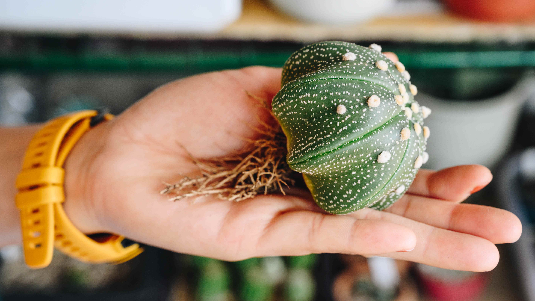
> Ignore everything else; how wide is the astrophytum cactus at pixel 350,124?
Something like 2.4 in.
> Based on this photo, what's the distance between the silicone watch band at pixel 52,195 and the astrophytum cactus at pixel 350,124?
Roughly 5.2 in.
